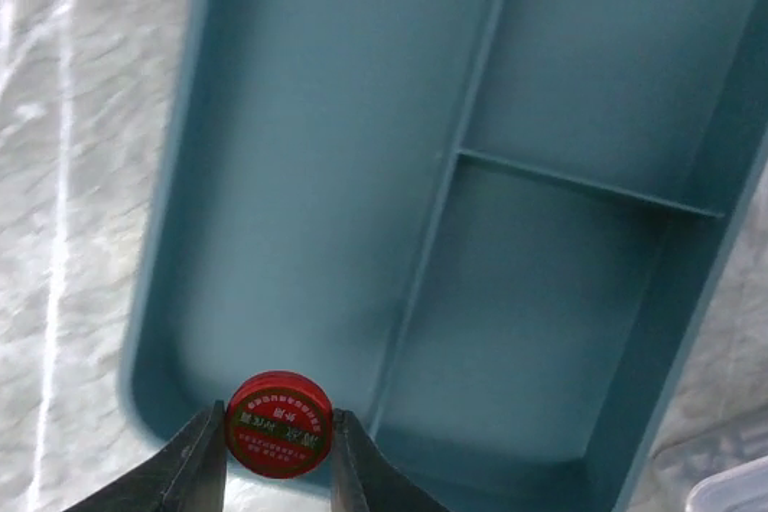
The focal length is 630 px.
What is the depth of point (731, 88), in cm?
17.8
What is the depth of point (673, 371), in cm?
17.5
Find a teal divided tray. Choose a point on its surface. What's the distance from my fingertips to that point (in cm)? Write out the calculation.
Where the fingertips would meet: at (278, 422), depth ≈ 14.9 cm
Teal divided tray: at (582, 118), depth ≈ 18.7 cm
Ahead = object depth − fingertip depth = 18.7 − 14.9 = 3.8 cm
Right of the fingertips ≈ 9.0 cm
Down from the fingertips ≈ -8.6 cm
Total distance = √(ahead² + right² + down²) = √(3.8² + 9.0² + (-8.6)²) = 13.0 cm
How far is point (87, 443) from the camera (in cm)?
22.4
